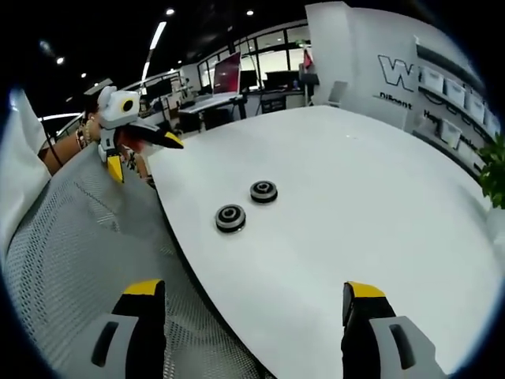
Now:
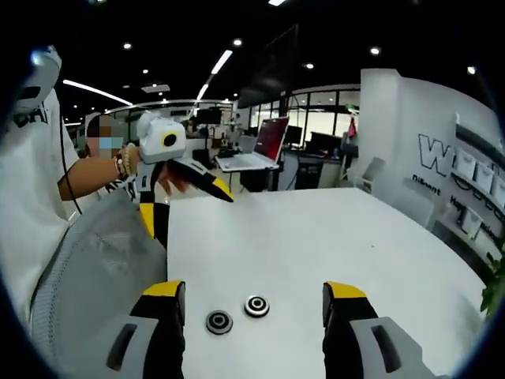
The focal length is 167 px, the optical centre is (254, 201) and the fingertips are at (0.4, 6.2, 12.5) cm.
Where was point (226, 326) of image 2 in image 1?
[238, 218]
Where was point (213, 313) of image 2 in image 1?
[221, 209]
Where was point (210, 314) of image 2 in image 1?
[218, 211]
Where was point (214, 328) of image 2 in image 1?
[225, 222]
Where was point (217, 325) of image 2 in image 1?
[228, 219]
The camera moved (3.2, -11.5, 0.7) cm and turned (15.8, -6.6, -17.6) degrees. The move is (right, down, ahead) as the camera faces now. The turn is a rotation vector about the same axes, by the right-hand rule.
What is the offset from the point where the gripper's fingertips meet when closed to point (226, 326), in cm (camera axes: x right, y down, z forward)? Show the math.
Match in image 1: (238, 218)
Lens distortion: too large to triangulate
Depth by eye ≈ 20.0 cm
Right of the camera ≈ -4.3 cm
Down from the camera ≈ 19.1 cm
From the fingertips = (right, down, depth) − fingertips = (-4.3, 19.1, 20.0) − (0.4, 6.2, 12.5) = (-4.7, 12.9, 7.5) cm
Between the fingers? no
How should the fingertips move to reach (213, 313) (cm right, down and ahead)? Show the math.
Match in image 1: (221, 209)
Lens distortion: too large to triangulate
Depth by eye ≈ 21.8 cm
Right of the camera ≈ -6.6 cm
Down from the camera ≈ 17.9 cm
From the fingertips = (right, down, depth) − fingertips = (-6.6, 17.9, 21.8) − (0.4, 6.2, 12.5) = (-7.0, 11.7, 9.3) cm
Between the fingers? no
